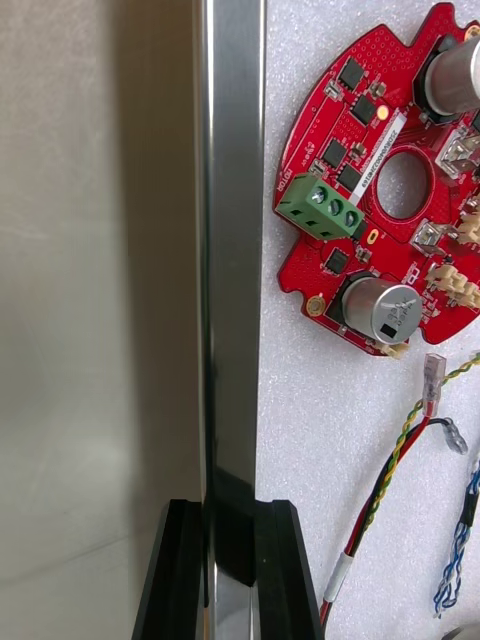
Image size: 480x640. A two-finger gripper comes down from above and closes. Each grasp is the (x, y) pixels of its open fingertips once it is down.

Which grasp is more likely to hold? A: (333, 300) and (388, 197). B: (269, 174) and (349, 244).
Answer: B

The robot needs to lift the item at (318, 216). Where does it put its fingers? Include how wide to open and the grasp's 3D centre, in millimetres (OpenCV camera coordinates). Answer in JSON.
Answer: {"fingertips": [[284, 245], [339, 174]], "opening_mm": 28, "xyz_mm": [24, -33, 118]}

